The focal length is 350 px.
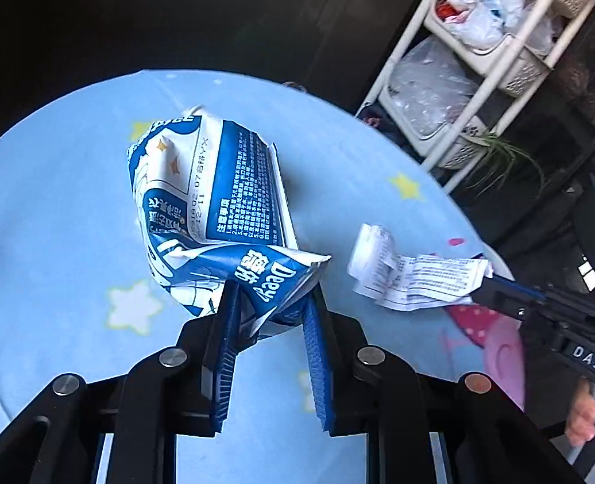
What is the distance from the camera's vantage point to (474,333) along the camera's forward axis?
30.6 cm

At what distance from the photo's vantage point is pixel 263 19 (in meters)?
0.87

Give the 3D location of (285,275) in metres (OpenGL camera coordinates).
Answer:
(-0.004, -0.010, -0.108)

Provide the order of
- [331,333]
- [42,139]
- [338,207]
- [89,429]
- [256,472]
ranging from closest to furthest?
1. [89,429]
2. [331,333]
3. [256,472]
4. [42,139]
5. [338,207]

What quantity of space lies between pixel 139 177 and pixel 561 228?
1.88 m

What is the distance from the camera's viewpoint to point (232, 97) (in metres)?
0.36

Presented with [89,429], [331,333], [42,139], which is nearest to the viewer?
[89,429]

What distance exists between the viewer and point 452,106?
2.715 feet

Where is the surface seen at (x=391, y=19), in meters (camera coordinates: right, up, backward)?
(0.334, 0.738, -0.989)

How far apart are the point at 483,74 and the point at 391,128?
1.084 ft

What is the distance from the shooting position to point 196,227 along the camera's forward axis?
0.13 meters

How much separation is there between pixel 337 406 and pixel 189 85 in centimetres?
36.7

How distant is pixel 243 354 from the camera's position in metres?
0.22

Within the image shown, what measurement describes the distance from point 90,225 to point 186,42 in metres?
0.86

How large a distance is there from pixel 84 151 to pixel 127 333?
0.521 feet

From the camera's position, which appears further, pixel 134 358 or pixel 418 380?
pixel 134 358

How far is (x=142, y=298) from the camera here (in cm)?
20.7

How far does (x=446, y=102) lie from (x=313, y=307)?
36.38 inches

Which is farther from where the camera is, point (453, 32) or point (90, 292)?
point (453, 32)

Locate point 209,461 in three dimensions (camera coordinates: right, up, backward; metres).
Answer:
(-0.047, -0.126, -0.168)

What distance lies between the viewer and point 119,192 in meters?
0.24

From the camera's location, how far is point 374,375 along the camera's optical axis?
0.08m

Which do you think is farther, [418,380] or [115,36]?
[115,36]
